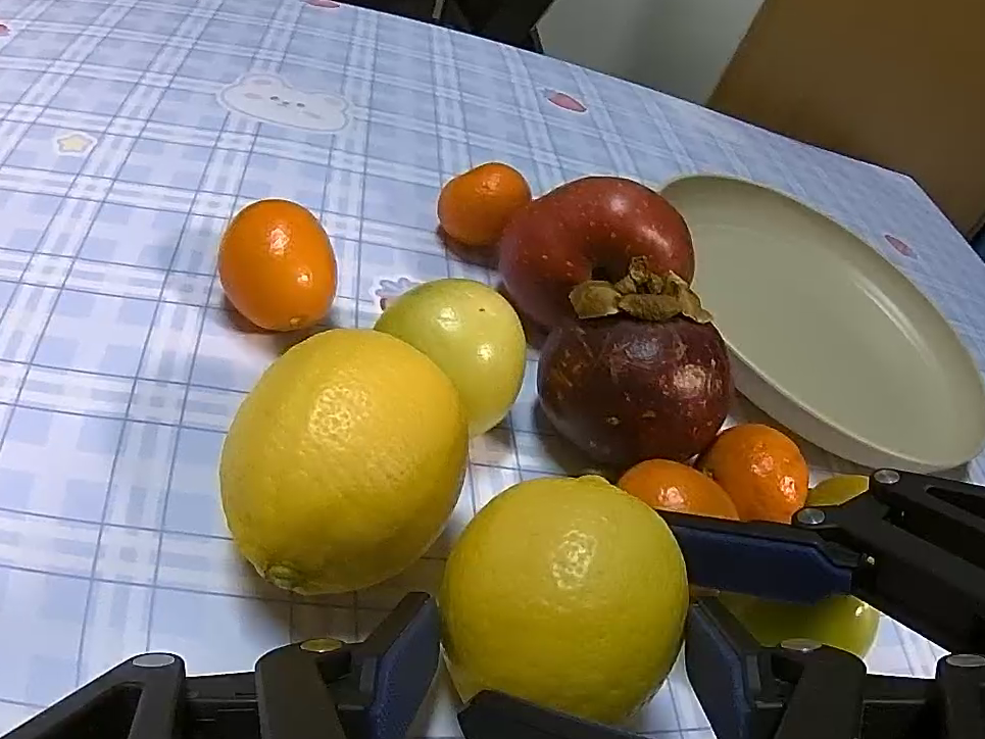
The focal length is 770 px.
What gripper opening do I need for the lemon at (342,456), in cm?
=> Roughly 5.2 cm.
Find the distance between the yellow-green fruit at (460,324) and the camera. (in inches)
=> Somewhere near 8.0 in.
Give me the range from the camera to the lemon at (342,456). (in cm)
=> Around 15.1 cm.
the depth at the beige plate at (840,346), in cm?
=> It's about 36.0 cm away.
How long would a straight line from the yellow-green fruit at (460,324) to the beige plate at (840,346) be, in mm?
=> ~229 mm
